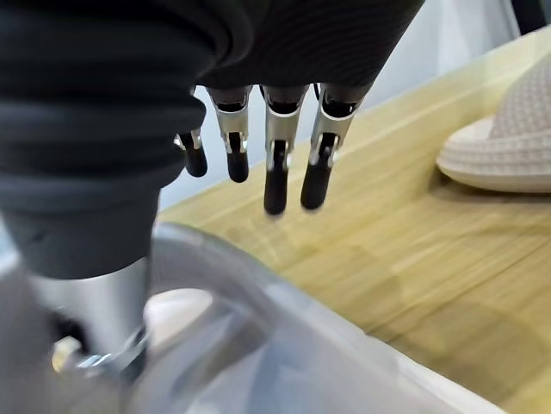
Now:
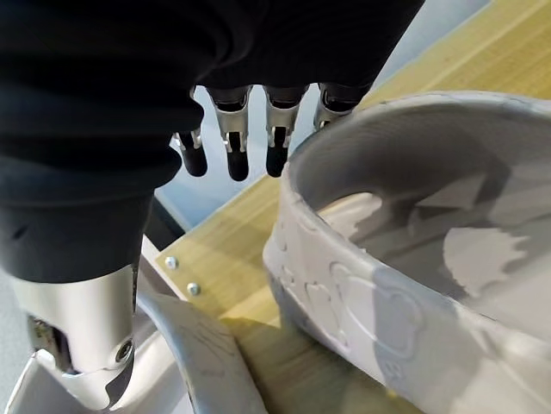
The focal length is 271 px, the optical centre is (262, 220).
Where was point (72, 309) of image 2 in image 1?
moved
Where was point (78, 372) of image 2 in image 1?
moved
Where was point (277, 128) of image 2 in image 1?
on the gripper
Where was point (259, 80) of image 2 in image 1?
on the gripper
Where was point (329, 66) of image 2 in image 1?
on the gripper
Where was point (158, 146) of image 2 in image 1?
on the gripper
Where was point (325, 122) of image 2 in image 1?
on the gripper
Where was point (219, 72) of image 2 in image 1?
on the gripper
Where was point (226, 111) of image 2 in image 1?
on the gripper
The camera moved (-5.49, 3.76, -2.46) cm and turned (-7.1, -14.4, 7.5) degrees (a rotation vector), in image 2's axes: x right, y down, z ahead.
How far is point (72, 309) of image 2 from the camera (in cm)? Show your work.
Same point in image 1: it moved, so can't triangulate
Estimated depth ≈ 7.3 cm
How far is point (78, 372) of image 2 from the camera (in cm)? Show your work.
Same point in image 1: it moved, so can't triangulate
Estimated depth ≈ 8.3 cm
